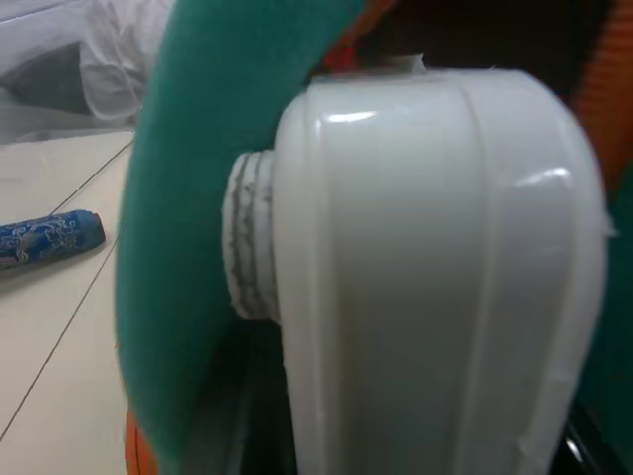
[request] In terms of distance to the camera, which is greater: the spot at pixel (21, 384) or the spot at pixel (271, 242)?
[reply] The spot at pixel (21, 384).
[request] Can you see whether the spot at pixel (293, 422) or the spot at pixel (25, 378) is farther from the camera?
[reply] The spot at pixel (25, 378).
[request] please estimate depth for the spot at pixel (135, 166)
[reply] 6 centimeters.
[request] Tell me how far into the scene the spot at pixel (250, 232) sits, measured from the camera.
[reply] 6 centimeters.
